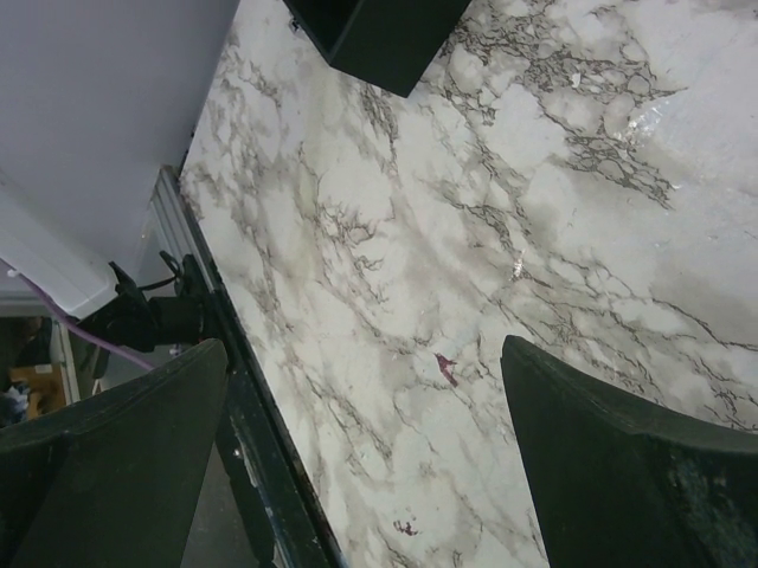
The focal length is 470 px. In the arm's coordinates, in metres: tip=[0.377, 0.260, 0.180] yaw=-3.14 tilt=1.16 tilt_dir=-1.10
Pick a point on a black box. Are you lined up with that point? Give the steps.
Black box: at (383, 42)
Spot straight below the gripper: (576, 336)
Offset right in the image ≈ -0.097 m
Offset up in the image ≈ 0.197 m
Image right, in the arm's axes = (cos(yaw), sin(yaw)) = (cos(-3.14), sin(-3.14)) = (-1.000, -0.002)
Image up, in the arm's axes = (-sin(yaw), cos(yaw)) = (0.002, -1.000)
Move = offset right × image right + offset up × image up = -0.097 × (-1.000, -0.002) + 0.197 × (0.002, -1.000) = (0.097, -0.197) m
Goal = tip + move = (0.377, 0.260) + (0.097, -0.197) = (0.474, 0.063) m
Distance to move = √(0.097² + (-0.197)²) = 0.220 m
Lined up (within 0.02 m)? 0.220 ≥ 0.02, so no
